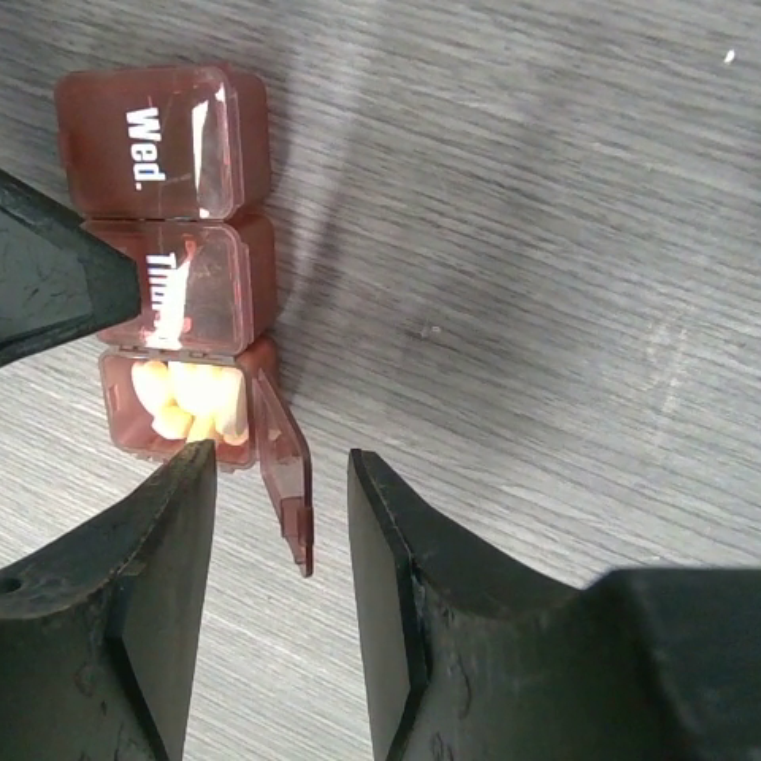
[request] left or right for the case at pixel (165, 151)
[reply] left
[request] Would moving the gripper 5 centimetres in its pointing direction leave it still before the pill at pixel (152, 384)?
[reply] No.
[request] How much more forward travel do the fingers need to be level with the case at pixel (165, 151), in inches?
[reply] 1.4
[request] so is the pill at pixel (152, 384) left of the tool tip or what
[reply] Yes.
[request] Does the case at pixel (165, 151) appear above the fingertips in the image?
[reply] Yes.
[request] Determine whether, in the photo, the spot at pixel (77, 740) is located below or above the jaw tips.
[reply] Below.
